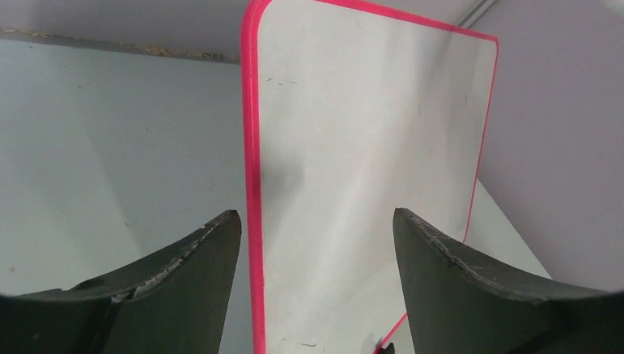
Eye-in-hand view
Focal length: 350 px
<question>Can you tell how far pixel (425,123) is from the camera?
A: 0.303 m
B: 0.202 m
C: 0.134 m
D: 0.454 m</question>
<answer>A</answer>
<question>checking depth order, pixel (466,6) or pixel (101,3) nearer the camera?
A: pixel (466,6)
B: pixel (101,3)</question>
<answer>B</answer>
<question>Measure the straight-line distance from pixel (101,3) to pixel (466,6).
A: 0.334 m
B: 0.706 m</question>
<answer>B</answer>
<question>Need the farther of pixel (409,289) and pixel (364,56) from the camera.
A: pixel (364,56)
B: pixel (409,289)</question>
<answer>A</answer>
<question>Pixel (622,273) or pixel (443,294): which one is nearer the camera?
A: pixel (622,273)
B: pixel (443,294)</question>
<answer>B</answer>
